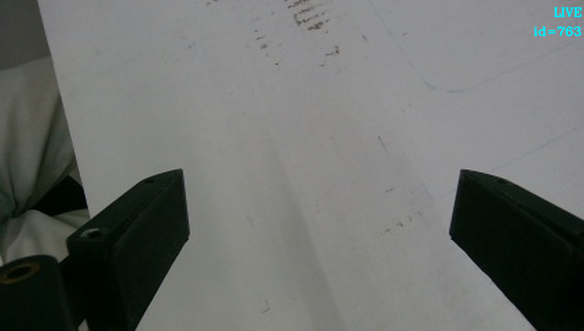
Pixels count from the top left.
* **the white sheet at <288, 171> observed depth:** 0.243 meters
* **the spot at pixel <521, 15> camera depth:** 0.292 meters
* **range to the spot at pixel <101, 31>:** 0.284 meters
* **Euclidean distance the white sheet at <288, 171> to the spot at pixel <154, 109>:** 0.129 meters
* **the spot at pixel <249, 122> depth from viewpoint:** 0.256 meters
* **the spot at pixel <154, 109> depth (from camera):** 0.259 meters
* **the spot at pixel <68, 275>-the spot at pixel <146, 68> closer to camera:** the spot at pixel <68, 275>
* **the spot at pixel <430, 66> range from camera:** 0.274 meters
